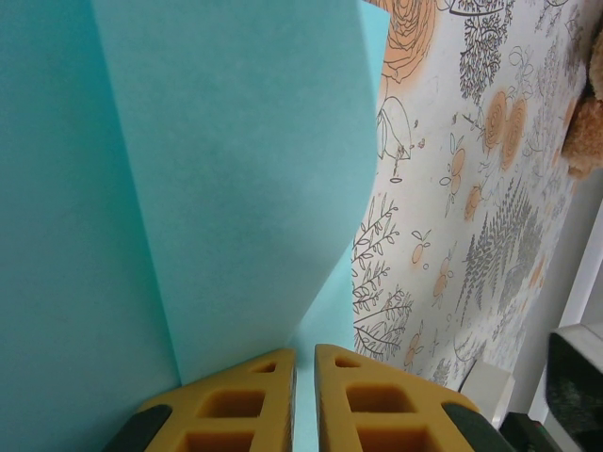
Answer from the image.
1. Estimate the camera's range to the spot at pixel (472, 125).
~6.0 in
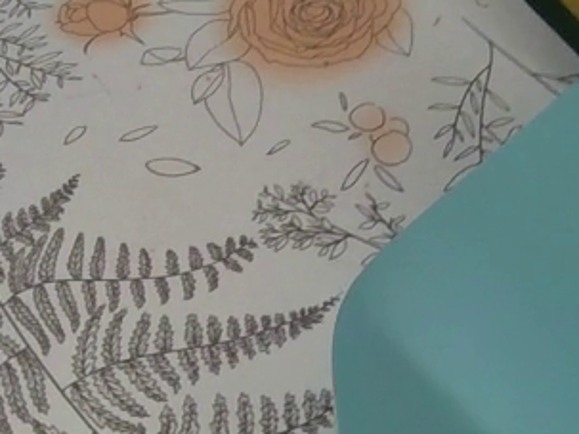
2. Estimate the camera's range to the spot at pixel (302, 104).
~7.2 in
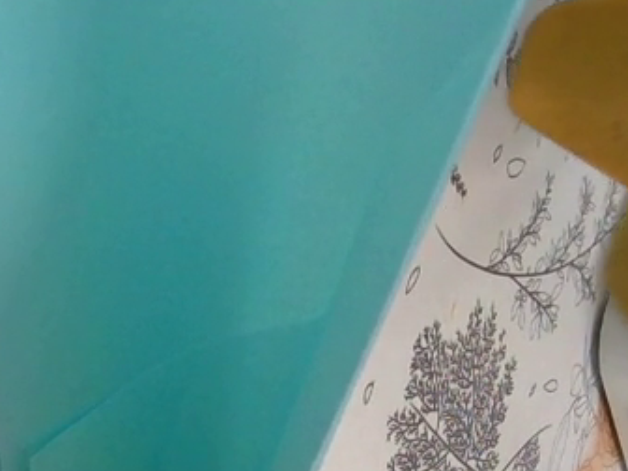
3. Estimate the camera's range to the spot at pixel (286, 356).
~4.0 in
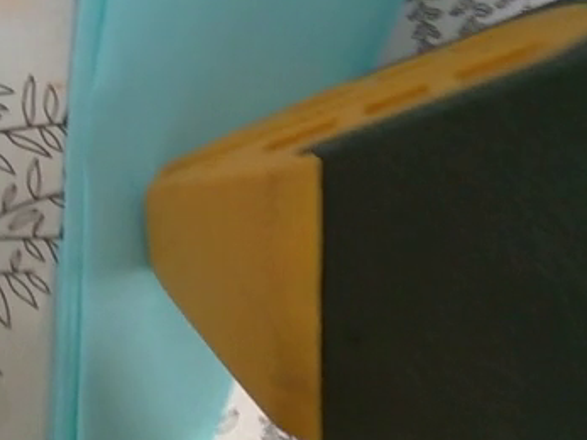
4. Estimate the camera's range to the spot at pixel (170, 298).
~4.2 in
